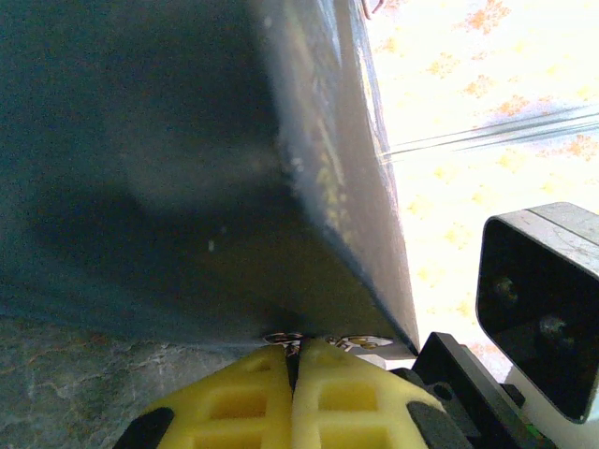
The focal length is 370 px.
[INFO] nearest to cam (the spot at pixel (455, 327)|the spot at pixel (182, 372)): The spot at pixel (182, 372).
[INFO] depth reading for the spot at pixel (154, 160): 4.2 cm.
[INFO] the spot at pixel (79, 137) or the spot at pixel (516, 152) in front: The spot at pixel (79, 137).
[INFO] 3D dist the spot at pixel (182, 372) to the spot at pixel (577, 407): 11.4 cm.
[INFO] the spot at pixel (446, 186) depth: 76.2 cm.
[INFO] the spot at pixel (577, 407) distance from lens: 8.4 cm.
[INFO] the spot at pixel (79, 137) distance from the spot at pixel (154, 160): 0.9 cm.
